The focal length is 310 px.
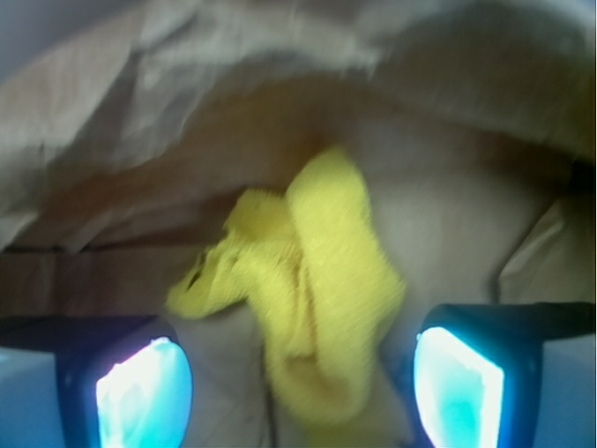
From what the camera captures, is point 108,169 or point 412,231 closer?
point 108,169

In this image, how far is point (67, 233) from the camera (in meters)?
0.123

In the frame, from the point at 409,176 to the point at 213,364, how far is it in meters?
0.122

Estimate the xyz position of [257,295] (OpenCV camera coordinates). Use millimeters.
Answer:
(-9, 24, 109)

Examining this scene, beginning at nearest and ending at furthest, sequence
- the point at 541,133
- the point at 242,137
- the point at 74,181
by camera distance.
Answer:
the point at 74,181 < the point at 541,133 < the point at 242,137

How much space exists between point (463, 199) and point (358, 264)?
0.071 meters

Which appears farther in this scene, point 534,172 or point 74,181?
point 534,172

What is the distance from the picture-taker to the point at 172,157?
115 mm

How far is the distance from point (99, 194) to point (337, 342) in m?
0.104

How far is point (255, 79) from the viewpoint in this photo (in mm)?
60

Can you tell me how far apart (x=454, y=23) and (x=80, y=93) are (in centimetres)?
7.7

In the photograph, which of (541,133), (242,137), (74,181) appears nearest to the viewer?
(74,181)

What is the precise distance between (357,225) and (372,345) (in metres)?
0.039

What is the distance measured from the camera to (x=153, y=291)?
145 millimetres

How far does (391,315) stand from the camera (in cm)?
10.1

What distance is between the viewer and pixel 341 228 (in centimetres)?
10.3

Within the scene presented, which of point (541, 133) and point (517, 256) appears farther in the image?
point (517, 256)

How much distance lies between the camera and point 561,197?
123 mm

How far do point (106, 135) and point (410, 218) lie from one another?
4.86 inches

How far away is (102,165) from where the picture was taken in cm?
6.1

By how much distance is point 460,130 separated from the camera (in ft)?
0.393

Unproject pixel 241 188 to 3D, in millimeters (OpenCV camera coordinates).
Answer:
(-19, -18, 139)

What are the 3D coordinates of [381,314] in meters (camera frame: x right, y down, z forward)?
(0.031, 0.027, 0.097)
